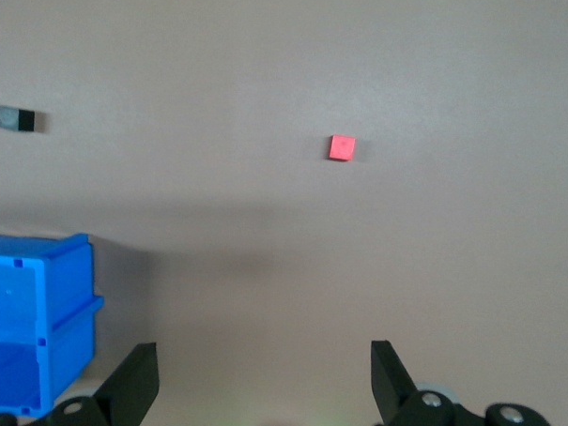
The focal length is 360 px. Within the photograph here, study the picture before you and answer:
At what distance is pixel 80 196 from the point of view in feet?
2.091

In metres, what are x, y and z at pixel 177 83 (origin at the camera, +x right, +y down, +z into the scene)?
(-0.172, -0.210, 0.592)

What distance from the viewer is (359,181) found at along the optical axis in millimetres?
597

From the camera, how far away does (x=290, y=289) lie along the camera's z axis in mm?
636

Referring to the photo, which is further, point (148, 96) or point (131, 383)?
point (148, 96)

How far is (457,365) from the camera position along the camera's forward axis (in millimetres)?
636

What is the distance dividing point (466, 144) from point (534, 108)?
11.4 cm

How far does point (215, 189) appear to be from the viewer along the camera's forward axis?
61.7 centimetres

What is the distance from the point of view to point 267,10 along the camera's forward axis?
1.846ft

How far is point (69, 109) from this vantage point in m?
0.613

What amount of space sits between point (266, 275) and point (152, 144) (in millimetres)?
295

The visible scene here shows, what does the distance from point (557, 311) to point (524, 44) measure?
439 mm

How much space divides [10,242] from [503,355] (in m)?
0.857

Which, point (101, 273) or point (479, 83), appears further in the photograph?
point (101, 273)

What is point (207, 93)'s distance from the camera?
59.1 cm

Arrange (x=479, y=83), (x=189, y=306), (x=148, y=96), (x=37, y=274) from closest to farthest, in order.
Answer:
(x=37, y=274) → (x=479, y=83) → (x=148, y=96) → (x=189, y=306)

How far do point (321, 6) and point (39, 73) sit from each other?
475mm

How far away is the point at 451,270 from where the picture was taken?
60.9 centimetres

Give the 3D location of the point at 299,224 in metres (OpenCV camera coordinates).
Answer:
(0.027, 0.020, 0.616)

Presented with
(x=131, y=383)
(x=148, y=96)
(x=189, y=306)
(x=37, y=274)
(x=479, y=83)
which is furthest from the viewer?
(x=189, y=306)

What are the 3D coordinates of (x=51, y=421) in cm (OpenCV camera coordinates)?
(-6.4, 5.7, 9.9)

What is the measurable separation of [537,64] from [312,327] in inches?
21.84

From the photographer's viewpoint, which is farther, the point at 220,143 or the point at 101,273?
the point at 101,273
